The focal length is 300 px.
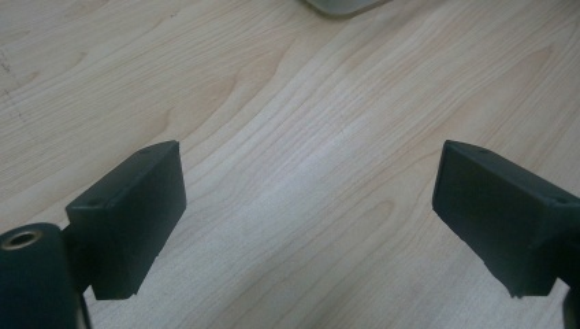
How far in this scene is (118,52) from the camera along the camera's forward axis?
21.9 cm

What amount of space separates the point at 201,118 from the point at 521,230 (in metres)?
0.162

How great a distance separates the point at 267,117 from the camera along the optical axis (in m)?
0.181

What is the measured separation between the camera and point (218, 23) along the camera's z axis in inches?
9.45

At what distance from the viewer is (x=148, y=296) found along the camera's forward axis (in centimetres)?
12.4

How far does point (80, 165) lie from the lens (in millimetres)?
162

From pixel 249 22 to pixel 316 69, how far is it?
3.12 inches

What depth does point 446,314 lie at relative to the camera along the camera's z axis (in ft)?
0.393

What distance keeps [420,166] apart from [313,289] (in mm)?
87

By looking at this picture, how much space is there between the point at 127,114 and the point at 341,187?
137mm

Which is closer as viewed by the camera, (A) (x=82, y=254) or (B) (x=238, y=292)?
(A) (x=82, y=254)

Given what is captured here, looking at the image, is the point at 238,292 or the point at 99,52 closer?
the point at 238,292

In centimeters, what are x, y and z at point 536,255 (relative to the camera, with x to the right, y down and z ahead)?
(5.3, 1.9, 6.3)

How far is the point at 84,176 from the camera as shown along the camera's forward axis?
158mm

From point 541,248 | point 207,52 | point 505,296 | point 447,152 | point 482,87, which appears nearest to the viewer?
point 541,248

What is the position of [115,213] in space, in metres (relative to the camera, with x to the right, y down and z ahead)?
(-0.038, 0.010, 0.064)

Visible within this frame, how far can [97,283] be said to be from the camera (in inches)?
2.63
